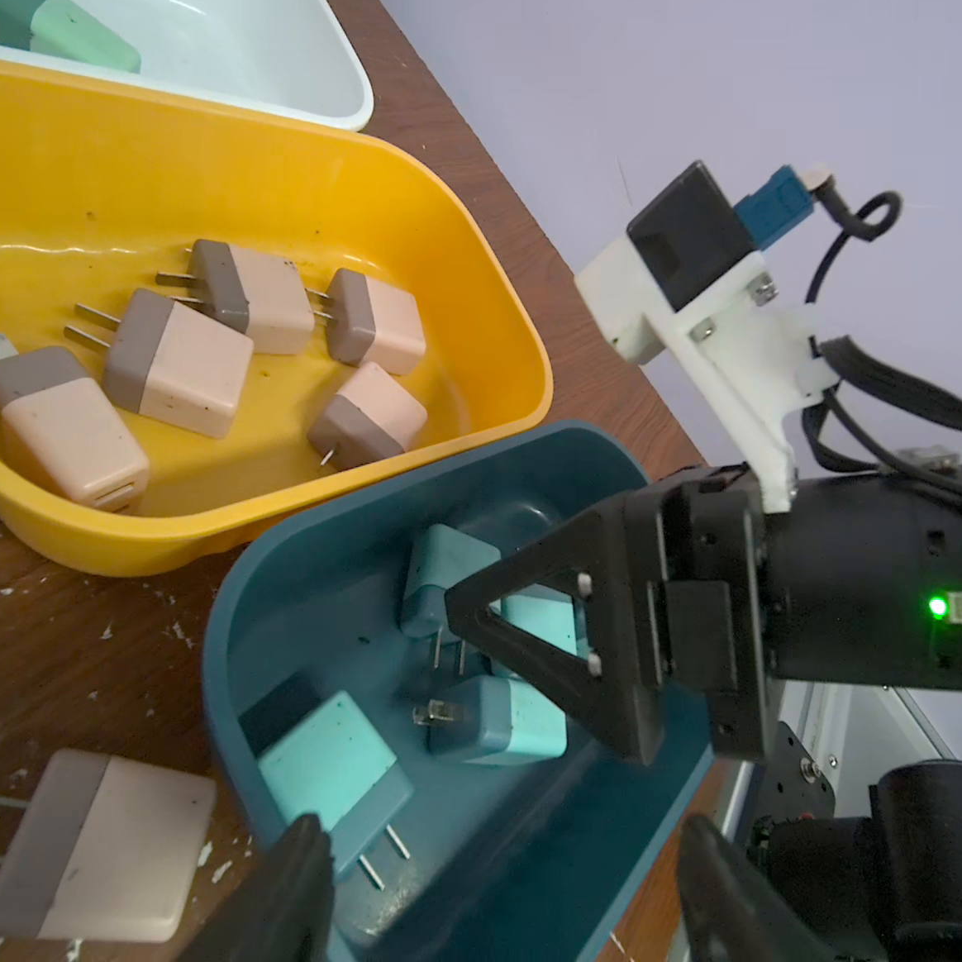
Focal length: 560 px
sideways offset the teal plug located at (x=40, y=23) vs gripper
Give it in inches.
left: 7 inches
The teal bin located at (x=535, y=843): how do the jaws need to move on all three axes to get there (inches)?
right: 1 inch / down: 5 inches / forward: 4 inches
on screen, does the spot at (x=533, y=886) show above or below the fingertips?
below
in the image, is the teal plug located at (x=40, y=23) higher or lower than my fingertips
higher
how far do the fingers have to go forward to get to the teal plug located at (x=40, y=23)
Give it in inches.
9 inches
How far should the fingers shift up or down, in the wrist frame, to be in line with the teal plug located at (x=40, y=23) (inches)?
up: 6 inches
